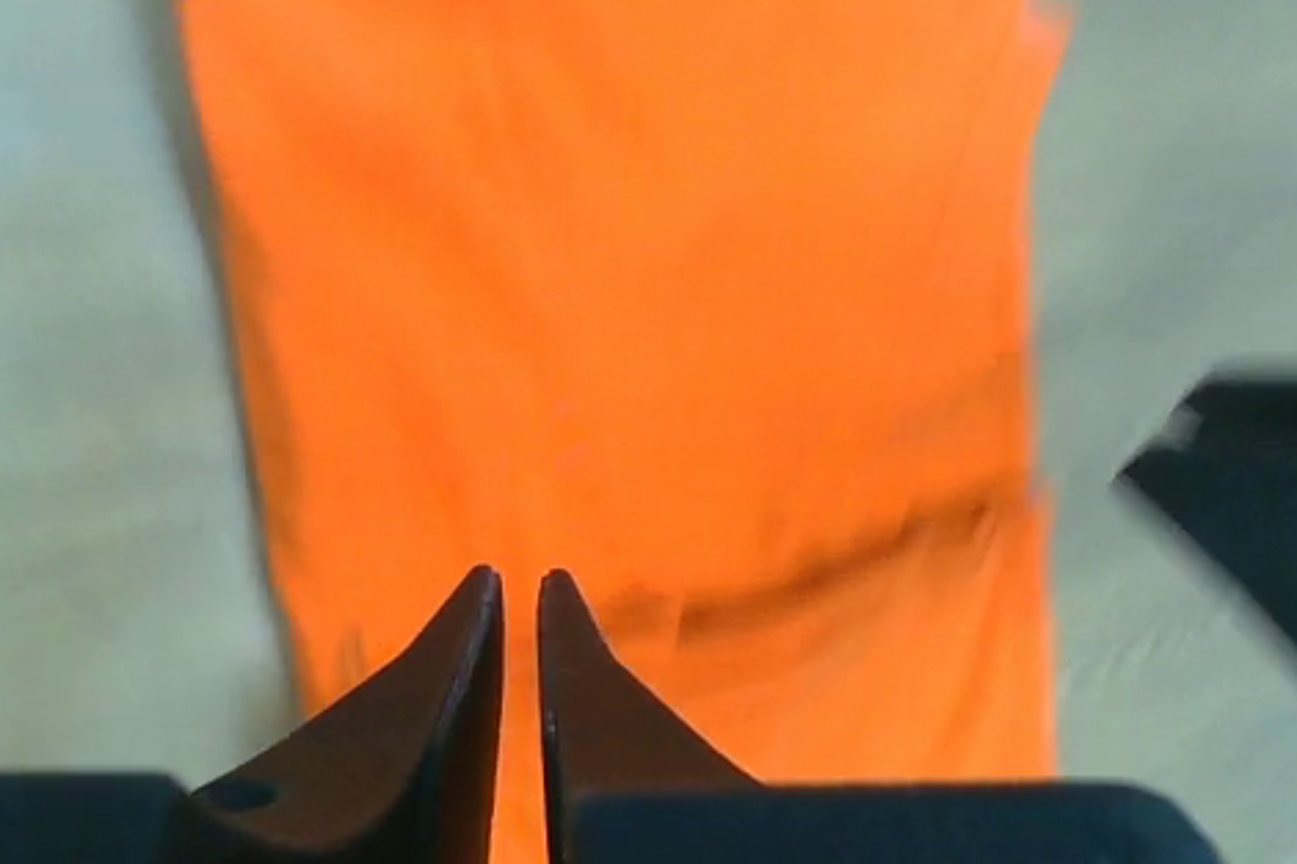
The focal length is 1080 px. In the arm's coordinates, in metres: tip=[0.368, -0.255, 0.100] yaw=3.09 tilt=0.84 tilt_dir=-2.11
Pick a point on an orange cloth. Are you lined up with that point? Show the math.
Orange cloth: at (619, 97)
Spot straight below the gripper: (338, 491)
Gap right in the picture ≈ 0.067 m
Gap up in the picture ≈ 0.085 m
Picture right, in the arm's axes = (cos(yaw), sin(yaw)) = (cos(3.09), sin(3.09)) = (-0.999, 0.052)
Picture up, in the arm's axes = (-sin(yaw), cos(yaw)) = (-0.052, -0.999)
Move = gap right × picture right + gap up × picture up = 0.067 × (-0.999, 0.052) + 0.085 × (-0.052, -0.999) = (-0.071, -0.081) m
Goal = tip + move = (0.368, -0.255) + (-0.071, -0.081) = (0.297, -0.336) m
Distance to move = √((-0.071)² + (-0.081)²) = 0.108 m
Lined up (within 0.02 m)? 0.108 ≥ 0.02, so no
